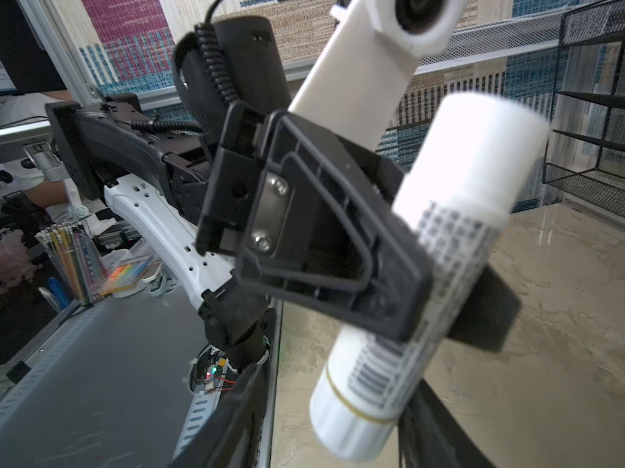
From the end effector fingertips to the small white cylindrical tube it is 0.085 m.
